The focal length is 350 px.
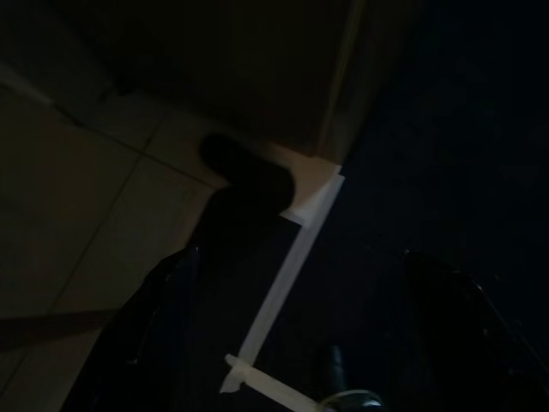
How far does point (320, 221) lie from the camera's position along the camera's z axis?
2.209 ft

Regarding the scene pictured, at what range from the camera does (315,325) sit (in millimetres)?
630

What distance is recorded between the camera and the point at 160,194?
0.698 metres

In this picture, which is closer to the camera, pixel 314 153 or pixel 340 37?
pixel 340 37

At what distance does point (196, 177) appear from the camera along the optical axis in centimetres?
70.2

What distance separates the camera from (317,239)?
66.5 centimetres

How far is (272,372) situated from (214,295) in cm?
17.0

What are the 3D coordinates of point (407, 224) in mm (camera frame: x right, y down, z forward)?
(248, 38, 670)

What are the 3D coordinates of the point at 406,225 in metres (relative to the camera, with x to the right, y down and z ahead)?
(0.244, 0.040, 0.670)

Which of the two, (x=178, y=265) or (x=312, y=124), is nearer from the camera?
(x=178, y=265)

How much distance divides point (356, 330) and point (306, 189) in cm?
27.7

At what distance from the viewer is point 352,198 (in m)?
0.683

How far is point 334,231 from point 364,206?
0.078 meters

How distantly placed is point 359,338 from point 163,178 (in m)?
0.483

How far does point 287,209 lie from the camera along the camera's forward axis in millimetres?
680

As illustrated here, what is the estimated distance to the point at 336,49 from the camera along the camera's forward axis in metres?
0.380

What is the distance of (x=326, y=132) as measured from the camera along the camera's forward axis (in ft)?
1.853

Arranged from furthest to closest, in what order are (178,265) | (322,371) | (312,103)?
(322,371) → (312,103) → (178,265)

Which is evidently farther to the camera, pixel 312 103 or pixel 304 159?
pixel 304 159

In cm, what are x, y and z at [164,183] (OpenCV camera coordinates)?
(-22.9, -4.3, 70.3)

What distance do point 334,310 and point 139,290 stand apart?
1.949 ft

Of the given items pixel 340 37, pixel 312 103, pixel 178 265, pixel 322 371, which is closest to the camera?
pixel 178 265

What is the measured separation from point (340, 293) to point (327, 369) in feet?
0.433
